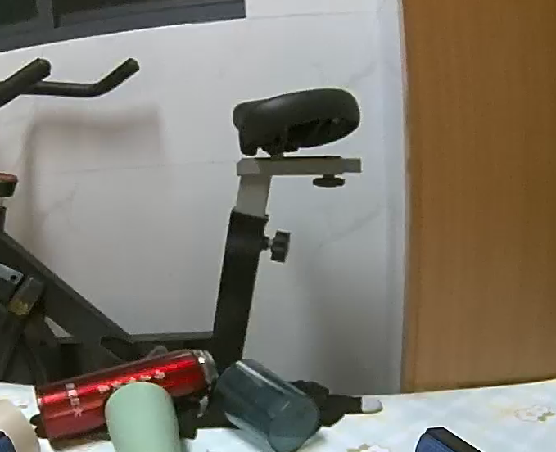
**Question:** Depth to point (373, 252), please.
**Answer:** Maybe 1229 millimeters.

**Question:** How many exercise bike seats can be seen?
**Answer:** Just one.

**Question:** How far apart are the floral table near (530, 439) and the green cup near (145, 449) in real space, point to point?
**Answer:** Somewhere around 361 millimeters.

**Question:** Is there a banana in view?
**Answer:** No, there is no banana in view.

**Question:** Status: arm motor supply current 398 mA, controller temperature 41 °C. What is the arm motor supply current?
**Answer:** The arm motor supply current is 398 mA.

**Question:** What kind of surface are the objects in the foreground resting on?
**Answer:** They are resting on a pale surface with a floral pattern.

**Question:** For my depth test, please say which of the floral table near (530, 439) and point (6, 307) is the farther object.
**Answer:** It's point (6, 307).

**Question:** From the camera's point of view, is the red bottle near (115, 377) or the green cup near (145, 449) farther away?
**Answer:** The more distant is the red bottle.

